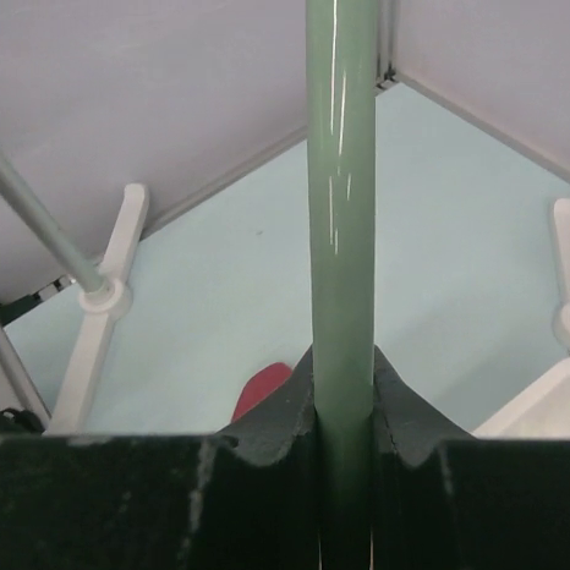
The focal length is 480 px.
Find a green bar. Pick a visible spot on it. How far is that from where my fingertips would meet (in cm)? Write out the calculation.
Where the fingertips would meet: at (345, 350), depth ≈ 14.9 cm
Green bar: at (339, 25), depth ≈ 7.5 cm
Forward = object depth − fingertip depth = 7.5 − 14.9 = -7.4 cm
Right of the fingertips ≈ 0.0 cm
Down from the fingertips ≈ -6.0 cm
Straight-line distance = √(forward² + right² + down²) = √((-7.4)² + 0.0² + (-6.0)²) = 9.5 cm
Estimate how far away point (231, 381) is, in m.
0.536
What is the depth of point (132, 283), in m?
0.618
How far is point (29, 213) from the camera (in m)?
0.445
